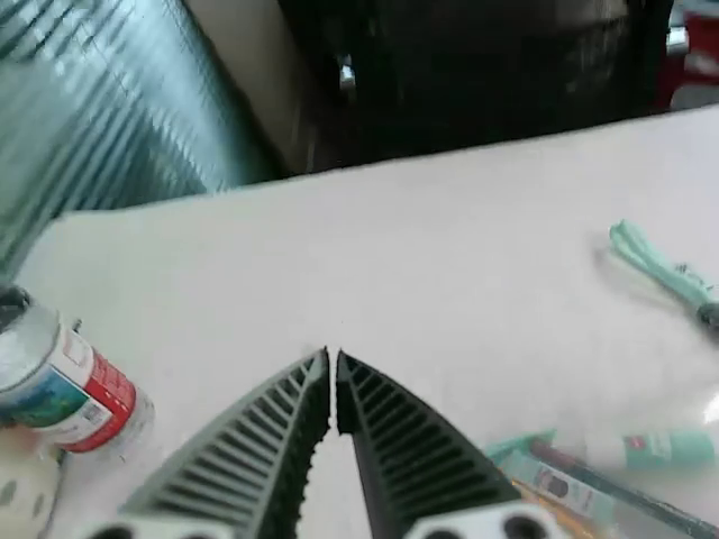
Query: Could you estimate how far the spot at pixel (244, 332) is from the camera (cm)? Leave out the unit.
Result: 43.2
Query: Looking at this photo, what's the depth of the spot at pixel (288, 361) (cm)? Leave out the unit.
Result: 40.3
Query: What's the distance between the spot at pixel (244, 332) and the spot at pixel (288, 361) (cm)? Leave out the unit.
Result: 5.4
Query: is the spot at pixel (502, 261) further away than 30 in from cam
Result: no
